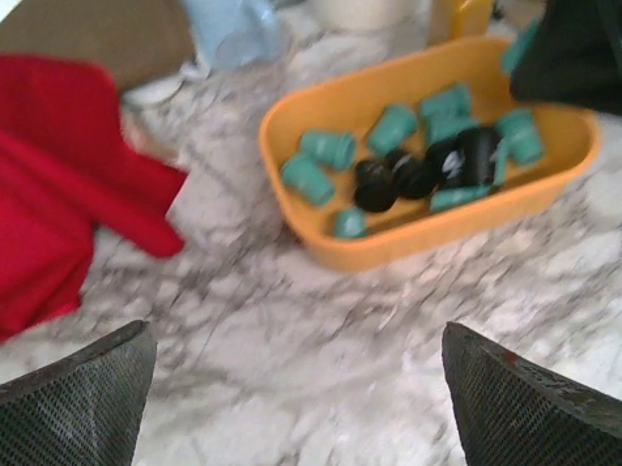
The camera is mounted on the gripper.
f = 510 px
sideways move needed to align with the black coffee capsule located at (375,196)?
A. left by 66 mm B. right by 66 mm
B. right by 66 mm
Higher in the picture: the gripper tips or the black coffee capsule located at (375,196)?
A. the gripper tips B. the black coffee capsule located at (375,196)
B. the black coffee capsule located at (375,196)
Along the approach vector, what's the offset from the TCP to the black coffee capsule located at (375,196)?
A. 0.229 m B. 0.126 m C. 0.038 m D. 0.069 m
A. 0.229 m
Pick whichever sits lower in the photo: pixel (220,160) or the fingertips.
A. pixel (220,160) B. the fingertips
B. the fingertips
